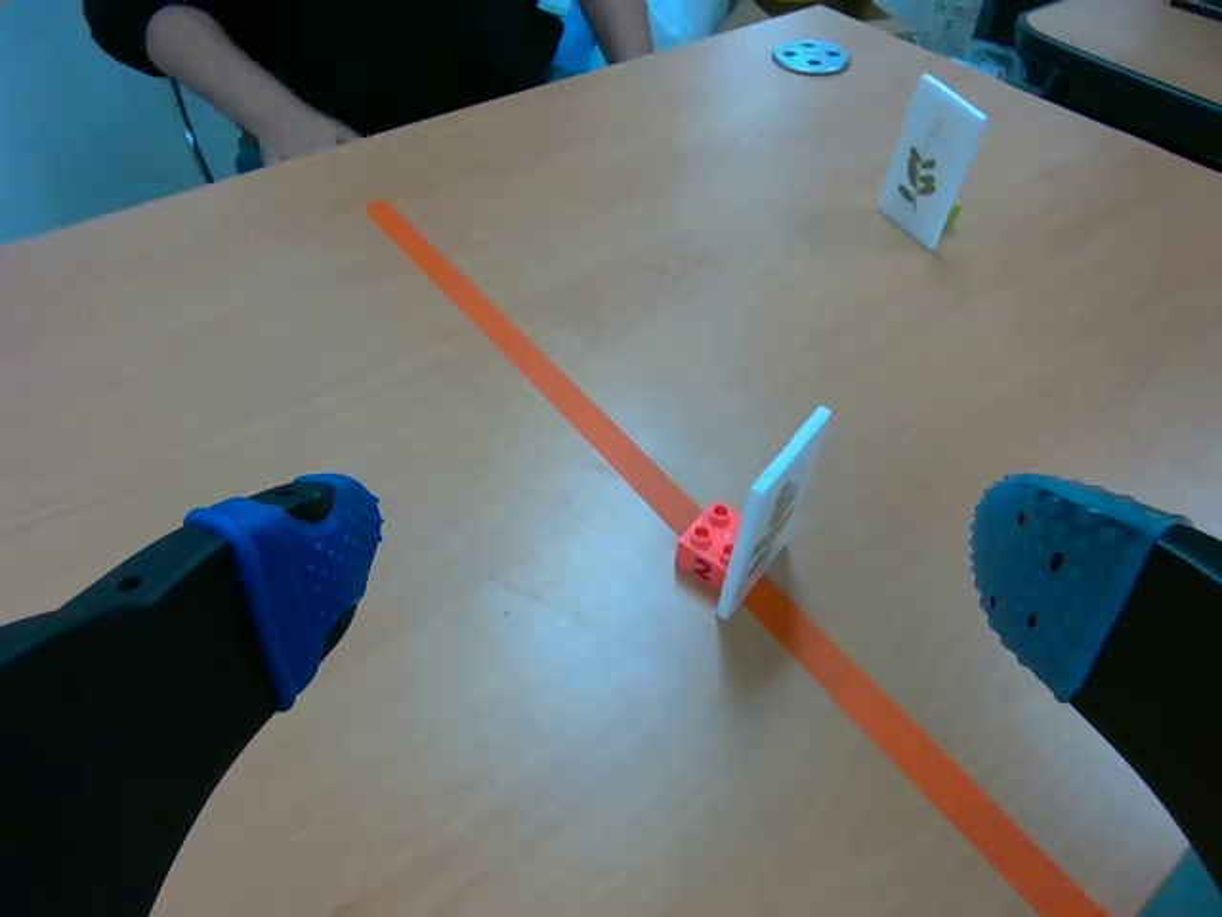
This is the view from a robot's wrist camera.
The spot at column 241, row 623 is 9.2 inches above the table.
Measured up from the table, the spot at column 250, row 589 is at 9.3 inches.
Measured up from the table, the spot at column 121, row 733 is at 9.5 inches.
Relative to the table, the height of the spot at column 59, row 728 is 9.7 inches.
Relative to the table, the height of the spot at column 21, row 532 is 0.0 inches.
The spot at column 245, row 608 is 9.2 inches above the table.
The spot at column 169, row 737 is 9.2 inches above the table.
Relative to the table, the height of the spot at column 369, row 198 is 0.0 inches.
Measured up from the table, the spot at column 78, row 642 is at 9.9 inches.
